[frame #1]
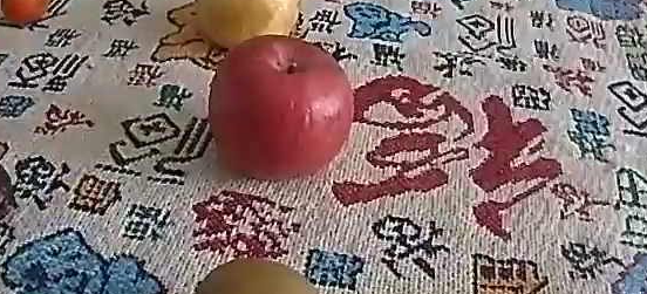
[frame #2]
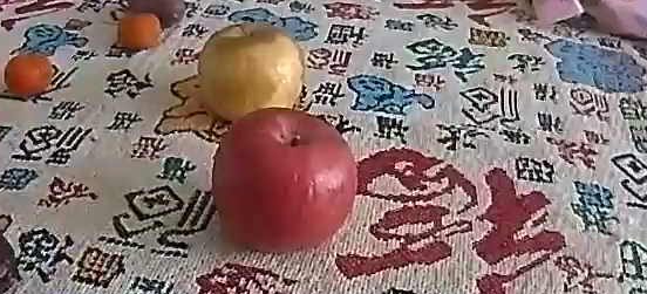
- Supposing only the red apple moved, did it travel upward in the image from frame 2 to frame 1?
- yes
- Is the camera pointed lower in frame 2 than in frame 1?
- no
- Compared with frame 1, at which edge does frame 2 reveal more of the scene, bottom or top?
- top
